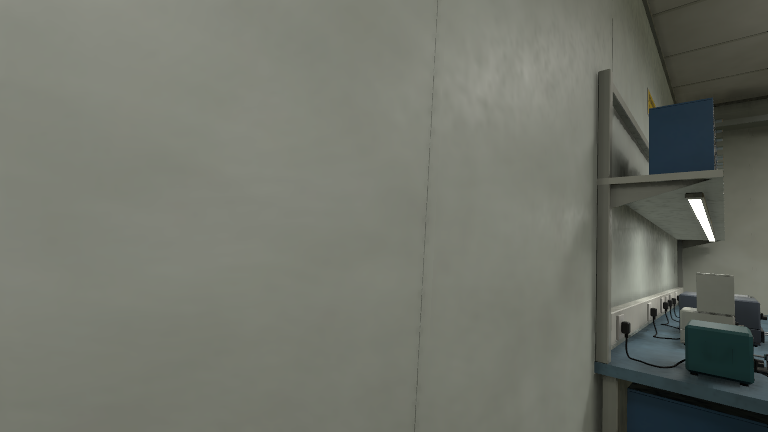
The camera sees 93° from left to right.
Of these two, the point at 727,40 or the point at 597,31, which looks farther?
the point at 727,40

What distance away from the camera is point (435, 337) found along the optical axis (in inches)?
21.78

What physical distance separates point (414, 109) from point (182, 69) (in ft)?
1.014

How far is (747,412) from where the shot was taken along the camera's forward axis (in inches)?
41.22

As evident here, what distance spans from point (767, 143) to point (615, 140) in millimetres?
2823

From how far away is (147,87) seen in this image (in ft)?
0.922

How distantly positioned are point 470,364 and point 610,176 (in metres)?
0.957

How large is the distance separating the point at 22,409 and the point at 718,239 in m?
4.148

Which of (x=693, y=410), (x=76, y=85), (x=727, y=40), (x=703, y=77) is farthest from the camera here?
(x=703, y=77)

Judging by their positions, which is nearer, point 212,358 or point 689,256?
point 212,358

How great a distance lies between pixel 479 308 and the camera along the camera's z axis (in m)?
0.653

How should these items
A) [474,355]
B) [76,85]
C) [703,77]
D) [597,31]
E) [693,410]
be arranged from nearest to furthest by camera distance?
[76,85] → [474,355] → [693,410] → [597,31] → [703,77]

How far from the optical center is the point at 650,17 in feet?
7.257

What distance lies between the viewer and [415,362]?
1.695ft

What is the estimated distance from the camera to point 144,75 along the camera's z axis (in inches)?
11.01

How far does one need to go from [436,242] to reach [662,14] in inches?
103.53

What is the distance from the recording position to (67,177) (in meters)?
0.246

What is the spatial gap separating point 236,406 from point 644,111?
2.500 metres

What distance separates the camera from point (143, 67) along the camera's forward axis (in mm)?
279

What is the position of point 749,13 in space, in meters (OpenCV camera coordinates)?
(2.161, -1.197, 2.154)

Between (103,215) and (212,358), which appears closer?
(103,215)

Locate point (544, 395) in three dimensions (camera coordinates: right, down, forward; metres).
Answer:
(0.386, 0.432, 0.877)

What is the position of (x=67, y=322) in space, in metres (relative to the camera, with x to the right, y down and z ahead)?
(-0.213, 0.072, 0.245)
